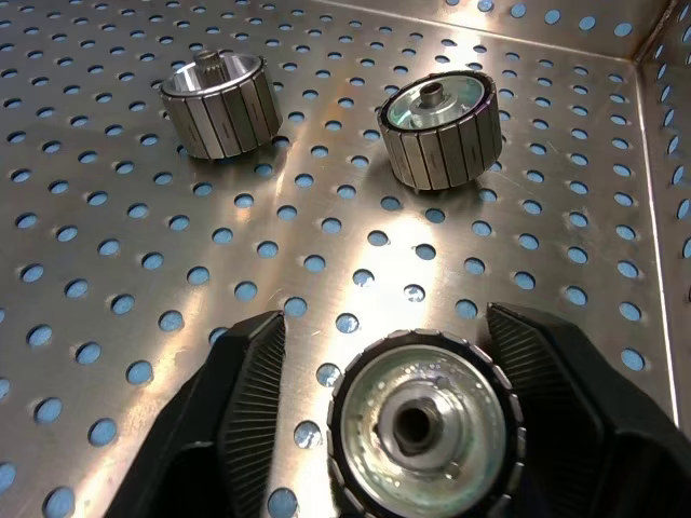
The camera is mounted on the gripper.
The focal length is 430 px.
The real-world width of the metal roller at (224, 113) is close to 3.7 cm.
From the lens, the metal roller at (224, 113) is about 14.5 cm away.
